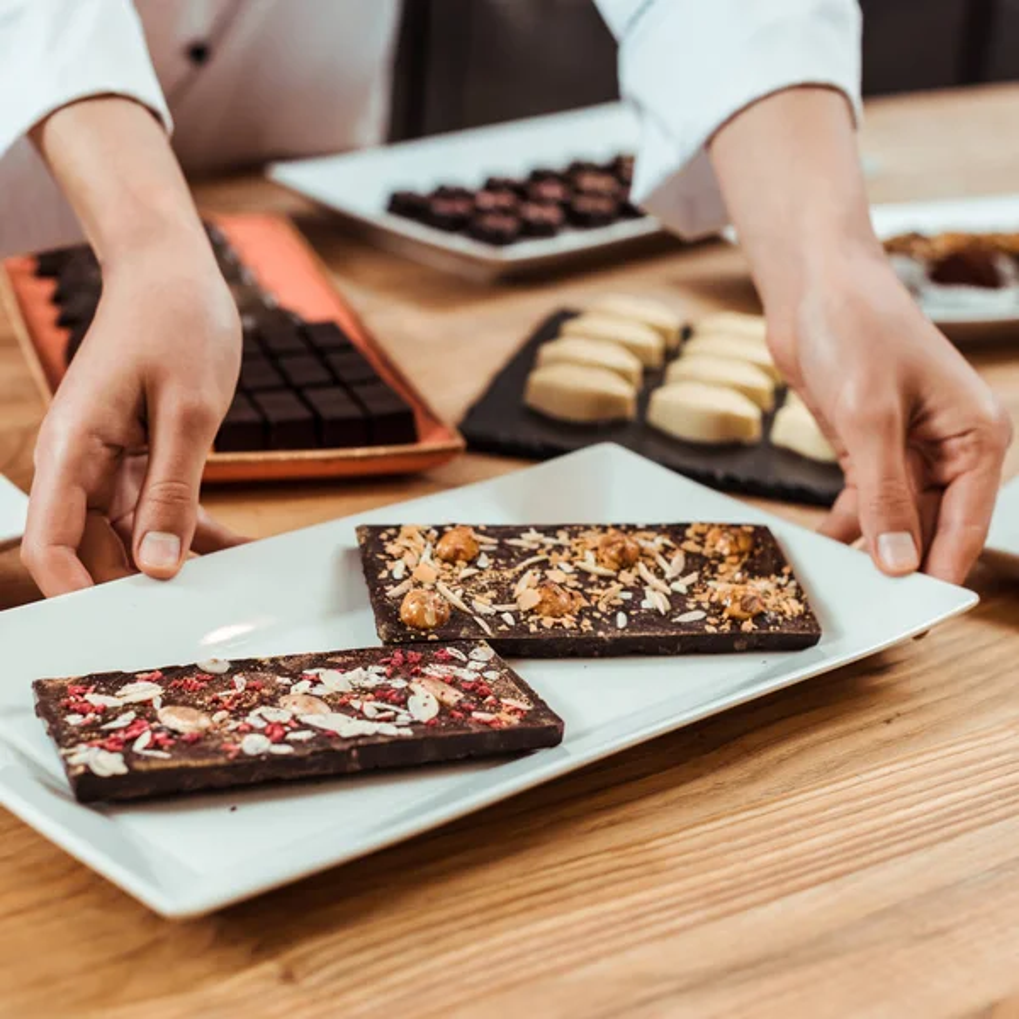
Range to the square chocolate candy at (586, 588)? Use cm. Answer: 75.6
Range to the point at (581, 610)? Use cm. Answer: 74.4
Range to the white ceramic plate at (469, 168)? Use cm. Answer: 127.1
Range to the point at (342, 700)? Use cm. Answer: 67.5
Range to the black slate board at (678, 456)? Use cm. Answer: 92.6
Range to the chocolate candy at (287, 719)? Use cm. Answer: 66.2
